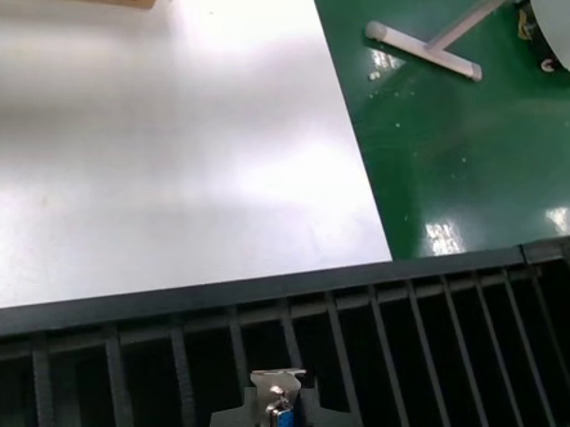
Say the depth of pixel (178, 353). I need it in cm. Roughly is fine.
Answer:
Looks like 30 cm.
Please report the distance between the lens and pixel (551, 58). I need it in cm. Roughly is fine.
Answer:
232 cm or so.
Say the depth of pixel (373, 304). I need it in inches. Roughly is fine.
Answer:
Roughly 15 in from the viewpoint.
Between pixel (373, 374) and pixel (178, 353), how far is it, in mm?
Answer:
~160 mm
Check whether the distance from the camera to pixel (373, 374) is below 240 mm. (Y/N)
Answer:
N
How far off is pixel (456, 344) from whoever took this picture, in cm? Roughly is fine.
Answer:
Approximately 41 cm.
